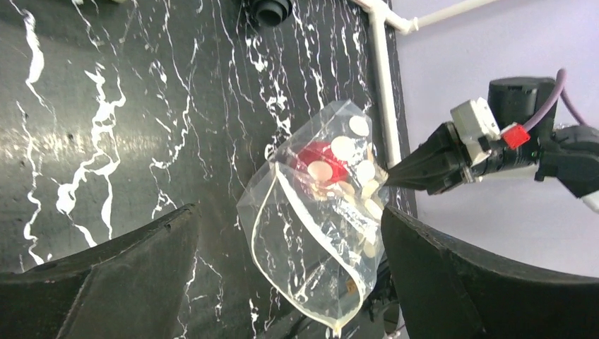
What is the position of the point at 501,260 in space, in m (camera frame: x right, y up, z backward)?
(0.055, -0.023, -0.080)

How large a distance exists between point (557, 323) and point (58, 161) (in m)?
0.270

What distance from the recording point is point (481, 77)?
72.4cm

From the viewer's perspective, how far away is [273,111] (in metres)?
0.396

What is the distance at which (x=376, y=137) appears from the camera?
64.2 centimetres

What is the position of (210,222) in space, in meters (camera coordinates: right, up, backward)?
(-0.084, -0.050, -0.307)

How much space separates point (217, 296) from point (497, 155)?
14.26 inches

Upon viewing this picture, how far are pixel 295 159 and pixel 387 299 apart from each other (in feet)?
1.331

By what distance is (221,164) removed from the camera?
12.78 inches

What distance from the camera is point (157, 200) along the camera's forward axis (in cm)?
26.8

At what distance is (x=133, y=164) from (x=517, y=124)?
0.385 meters

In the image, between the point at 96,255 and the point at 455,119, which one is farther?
the point at 455,119

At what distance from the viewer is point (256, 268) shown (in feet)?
1.155

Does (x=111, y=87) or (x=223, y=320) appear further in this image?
(x=223, y=320)

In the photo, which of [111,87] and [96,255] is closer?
[96,255]

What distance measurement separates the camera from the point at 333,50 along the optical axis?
0.529 meters

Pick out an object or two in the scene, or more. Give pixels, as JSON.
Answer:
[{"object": "bag", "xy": [310, 225]}]

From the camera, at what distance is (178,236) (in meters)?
0.120
